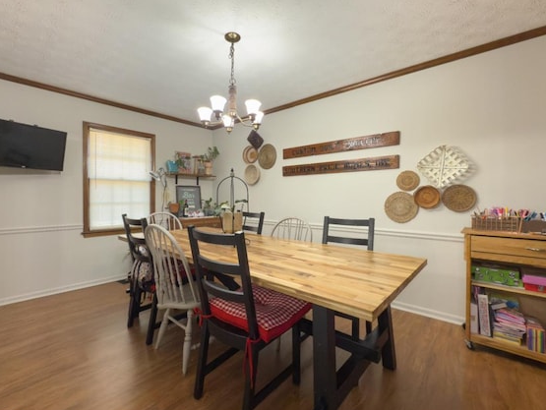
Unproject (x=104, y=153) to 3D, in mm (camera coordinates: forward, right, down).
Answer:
(3387, -2299, -696)

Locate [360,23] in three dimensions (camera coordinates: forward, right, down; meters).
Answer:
(1.91, 0.65, -1.36)

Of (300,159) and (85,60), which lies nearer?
(85,60)

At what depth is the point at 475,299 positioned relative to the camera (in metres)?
2.06

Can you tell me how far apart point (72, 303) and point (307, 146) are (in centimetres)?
328

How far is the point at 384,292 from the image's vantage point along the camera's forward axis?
1.06m

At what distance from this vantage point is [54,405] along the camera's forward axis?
1.41 meters

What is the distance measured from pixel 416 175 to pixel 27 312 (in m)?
4.12

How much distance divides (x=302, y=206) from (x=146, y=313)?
2.21m

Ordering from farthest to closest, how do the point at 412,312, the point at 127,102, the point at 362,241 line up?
the point at 127,102 > the point at 412,312 > the point at 362,241

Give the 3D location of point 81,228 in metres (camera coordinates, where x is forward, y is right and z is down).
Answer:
(3.18, -2.45, 0.30)

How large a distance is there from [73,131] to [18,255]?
155 cm

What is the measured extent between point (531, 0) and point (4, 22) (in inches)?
145

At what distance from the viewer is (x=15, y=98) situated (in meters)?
2.66

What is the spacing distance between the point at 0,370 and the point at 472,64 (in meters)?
4.33

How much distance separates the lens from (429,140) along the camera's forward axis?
254 centimetres

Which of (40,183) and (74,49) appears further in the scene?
(40,183)

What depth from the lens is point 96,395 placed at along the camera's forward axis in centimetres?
149

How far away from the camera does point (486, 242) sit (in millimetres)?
1952

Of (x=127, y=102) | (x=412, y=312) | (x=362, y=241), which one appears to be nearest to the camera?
(x=362, y=241)

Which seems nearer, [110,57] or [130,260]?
[110,57]

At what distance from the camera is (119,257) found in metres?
3.52

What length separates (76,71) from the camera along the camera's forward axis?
8.35ft
